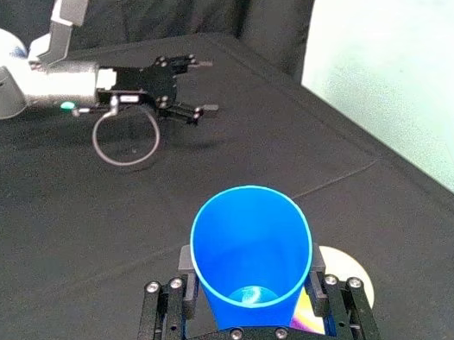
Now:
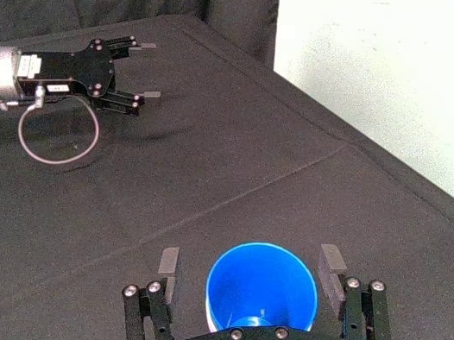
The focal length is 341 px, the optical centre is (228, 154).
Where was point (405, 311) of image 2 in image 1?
[437, 308]
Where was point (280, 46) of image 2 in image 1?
[307, 64]
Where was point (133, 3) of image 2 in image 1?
[175, 21]
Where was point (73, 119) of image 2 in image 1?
[130, 126]
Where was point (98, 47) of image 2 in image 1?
[163, 64]
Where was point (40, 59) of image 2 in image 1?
[115, 73]
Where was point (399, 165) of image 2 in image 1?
[427, 180]
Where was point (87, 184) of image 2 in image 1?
[147, 184]
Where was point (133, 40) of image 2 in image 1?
[192, 59]
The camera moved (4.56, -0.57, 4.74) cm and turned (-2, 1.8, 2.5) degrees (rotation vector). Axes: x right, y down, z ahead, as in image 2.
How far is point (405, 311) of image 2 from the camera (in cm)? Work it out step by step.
Match in image 1: (437, 308)
Lens distortion: small
Without the rotation = (437, 308) rotated by (2, -1.8, -2.5) degrees = (426, 283)
Disparity in y = 283 - 311 = -28 px
Pixels from centre = 283 - 154 = 129 px
Depth = (focal length × move down - pixels from centre × move ahead) / disparity = (341 × (-0.57) - 129 × 4.74) / (-28) = (-194.37 - 611.46) / (-28) = -805.83 / (-28) = 28.8 cm
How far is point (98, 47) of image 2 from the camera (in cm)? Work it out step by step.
Match in image 1: (163, 64)
Lens distortion: small
Without the rotation = (163, 64) rotated by (2, -1.8, -2.5) degrees = (147, 54)
Disparity in x = 147 - 98 = 49 px
Pixels from centre = 147 - 228 = -81 px
Depth = (focal length × move right - pixels from centre × move ahead) / disparity = (341 × 4.56 - (-81) × 4.74) / 49 = (1554.96 - (-383.94)) / 49 = 1938.9 / 49 = 39.6 cm
